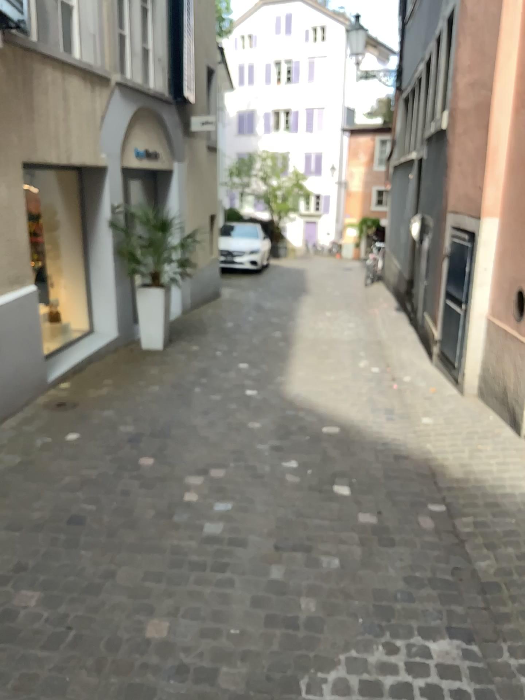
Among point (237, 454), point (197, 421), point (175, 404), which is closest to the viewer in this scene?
point (237, 454)

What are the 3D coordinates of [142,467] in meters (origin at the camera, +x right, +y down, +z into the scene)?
(-0.71, 0.74, 3.48)

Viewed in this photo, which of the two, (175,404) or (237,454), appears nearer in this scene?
(237,454)

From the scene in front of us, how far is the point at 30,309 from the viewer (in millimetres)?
4512

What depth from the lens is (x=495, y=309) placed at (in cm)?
445

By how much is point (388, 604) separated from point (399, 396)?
2700 mm

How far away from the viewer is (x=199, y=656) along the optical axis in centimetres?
206

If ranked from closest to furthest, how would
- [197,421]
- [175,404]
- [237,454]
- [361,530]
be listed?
[361,530] < [237,454] < [197,421] < [175,404]

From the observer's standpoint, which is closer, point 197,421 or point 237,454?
point 237,454

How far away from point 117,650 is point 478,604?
4.66 ft

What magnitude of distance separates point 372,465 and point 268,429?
2.73ft

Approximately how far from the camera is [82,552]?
2619 millimetres

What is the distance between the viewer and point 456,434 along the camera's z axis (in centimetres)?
409

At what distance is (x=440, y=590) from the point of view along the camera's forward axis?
2457 millimetres

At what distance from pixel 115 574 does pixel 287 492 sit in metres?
1.10

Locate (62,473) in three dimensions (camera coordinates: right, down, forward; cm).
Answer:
(-114, 75, 337)

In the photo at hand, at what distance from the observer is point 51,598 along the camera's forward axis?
231 centimetres

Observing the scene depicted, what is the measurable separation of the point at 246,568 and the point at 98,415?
6.97 ft

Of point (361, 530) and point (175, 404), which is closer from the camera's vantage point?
point (361, 530)

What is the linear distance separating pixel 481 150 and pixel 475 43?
0.93 metres

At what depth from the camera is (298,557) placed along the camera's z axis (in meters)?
2.65

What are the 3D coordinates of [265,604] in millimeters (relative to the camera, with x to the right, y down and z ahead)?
(15, 1040, 2334)

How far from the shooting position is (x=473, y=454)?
3.77 meters
